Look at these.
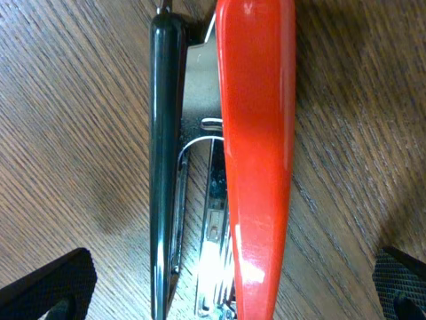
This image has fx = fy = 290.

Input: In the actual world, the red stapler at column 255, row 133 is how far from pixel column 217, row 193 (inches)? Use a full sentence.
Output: The 3D distance between the red stapler at column 255, row 133 and pixel column 217, row 193 comes to 1.3 inches.
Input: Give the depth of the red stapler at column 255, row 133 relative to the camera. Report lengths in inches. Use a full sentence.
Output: From the look of it, the red stapler at column 255, row 133 is 2.5 inches from the camera.
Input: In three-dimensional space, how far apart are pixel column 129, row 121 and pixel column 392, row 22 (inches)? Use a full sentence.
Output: From pixel column 129, row 121 to pixel column 392, row 22 it is 3.1 inches.
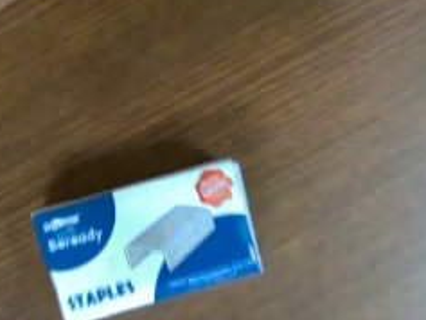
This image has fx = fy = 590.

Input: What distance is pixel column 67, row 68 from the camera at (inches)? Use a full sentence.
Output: In camera coordinates, pixel column 67, row 68 has a depth of 6.2 inches.
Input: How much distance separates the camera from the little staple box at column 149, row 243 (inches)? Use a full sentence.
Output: Seen from the camera, the little staple box at column 149, row 243 lies at a depth of 5.6 inches.
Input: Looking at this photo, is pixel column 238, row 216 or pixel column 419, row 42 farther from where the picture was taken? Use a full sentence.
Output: Of pixel column 238, row 216 and pixel column 419, row 42, the more remote from the camera is pixel column 419, row 42.
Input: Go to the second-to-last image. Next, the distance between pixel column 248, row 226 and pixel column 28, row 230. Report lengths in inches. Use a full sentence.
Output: The direct distance between pixel column 248, row 226 and pixel column 28, row 230 works out to 3.5 inches.
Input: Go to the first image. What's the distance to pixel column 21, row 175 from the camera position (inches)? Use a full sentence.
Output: The depth of pixel column 21, row 175 is 4.1 inches.
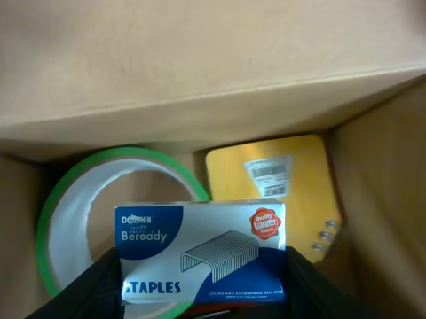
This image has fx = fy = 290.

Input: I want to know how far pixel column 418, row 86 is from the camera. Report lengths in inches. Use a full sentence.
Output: The camera depth at pixel column 418, row 86 is 4.9 inches.
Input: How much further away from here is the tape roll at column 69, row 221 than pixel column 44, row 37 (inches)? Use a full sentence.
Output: Relative to the camera, the tape roll at column 69, row 221 is deeper than pixel column 44, row 37 by 2.4 inches.
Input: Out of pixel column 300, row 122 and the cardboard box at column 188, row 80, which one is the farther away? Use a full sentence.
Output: From the camera's viewpoint, the farther of pixel column 300, row 122 and the cardboard box at column 188, row 80 is pixel column 300, row 122.
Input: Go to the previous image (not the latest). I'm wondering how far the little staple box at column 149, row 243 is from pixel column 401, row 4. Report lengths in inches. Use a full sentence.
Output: Pixel column 401, row 4 and the little staple box at column 149, row 243 sit about 3.8 inches from each other.
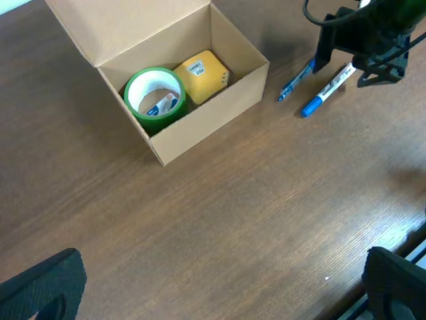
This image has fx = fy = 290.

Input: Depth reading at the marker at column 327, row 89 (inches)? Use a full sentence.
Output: Relative to the camera, the marker at column 327, row 89 sits at a depth of 18.1 inches.
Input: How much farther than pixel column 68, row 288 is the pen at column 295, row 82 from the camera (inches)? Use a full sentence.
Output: The camera's distance to the pen at column 295, row 82 is greater than its distance to pixel column 68, row 288 by 15.2 inches.
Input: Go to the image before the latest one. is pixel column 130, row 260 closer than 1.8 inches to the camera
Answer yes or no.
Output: No
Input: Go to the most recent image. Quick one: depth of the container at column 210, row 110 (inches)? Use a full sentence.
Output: Looking through the camera, the container at column 210, row 110 is about 15.1 inches away.
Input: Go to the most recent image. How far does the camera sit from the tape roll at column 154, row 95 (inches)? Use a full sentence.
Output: Along the camera's viewing axis, the tape roll at column 154, row 95 is 19.0 inches out.
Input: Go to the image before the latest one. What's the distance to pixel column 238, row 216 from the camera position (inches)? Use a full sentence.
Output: Along the camera's viewing axis, pixel column 238, row 216 is 3.4 inches out.
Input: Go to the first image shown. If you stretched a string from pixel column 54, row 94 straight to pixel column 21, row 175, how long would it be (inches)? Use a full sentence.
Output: The actual distance between pixel column 54, row 94 and pixel column 21, row 175 is close to 1.3 inches.
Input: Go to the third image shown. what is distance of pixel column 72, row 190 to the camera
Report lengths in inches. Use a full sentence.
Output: Pixel column 72, row 190 lies at roughly 5.8 inches from the camera.
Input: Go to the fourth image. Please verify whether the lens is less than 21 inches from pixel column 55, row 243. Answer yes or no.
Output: Yes
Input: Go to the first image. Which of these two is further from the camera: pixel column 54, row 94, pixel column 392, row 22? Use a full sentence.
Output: Of the pair pixel column 54, row 94 and pixel column 392, row 22, the one farther out is pixel column 54, row 94.
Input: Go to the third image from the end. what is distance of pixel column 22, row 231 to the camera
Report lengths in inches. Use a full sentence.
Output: From where the picture was taken, pixel column 22, row 231 is about 6.0 inches away.
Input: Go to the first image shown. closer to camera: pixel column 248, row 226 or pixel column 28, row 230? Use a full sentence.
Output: Depth-wise, of pixel column 248, row 226 and pixel column 28, row 230, the nearer is pixel column 248, row 226.
